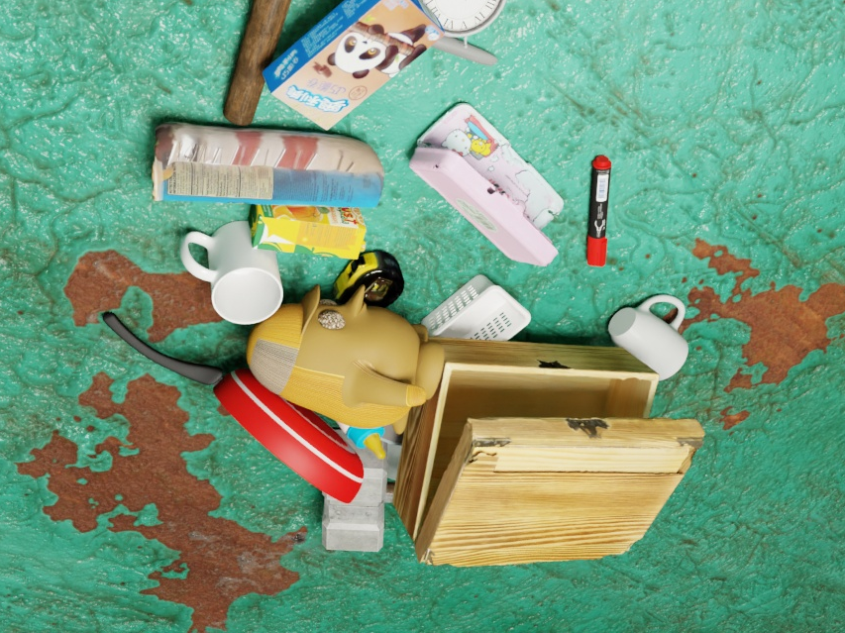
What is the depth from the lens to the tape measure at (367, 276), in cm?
105.3
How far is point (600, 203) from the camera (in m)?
1.056
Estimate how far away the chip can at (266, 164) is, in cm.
91.9
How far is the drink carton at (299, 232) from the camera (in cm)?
97.7
